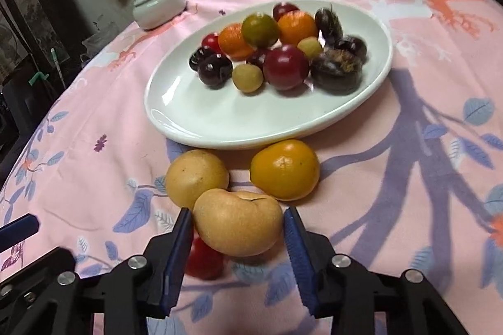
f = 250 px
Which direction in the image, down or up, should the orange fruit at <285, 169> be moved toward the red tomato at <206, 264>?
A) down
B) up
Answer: A) down
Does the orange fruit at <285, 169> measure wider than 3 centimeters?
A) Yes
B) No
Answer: A) Yes
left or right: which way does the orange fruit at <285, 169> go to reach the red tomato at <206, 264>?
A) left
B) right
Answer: A) left
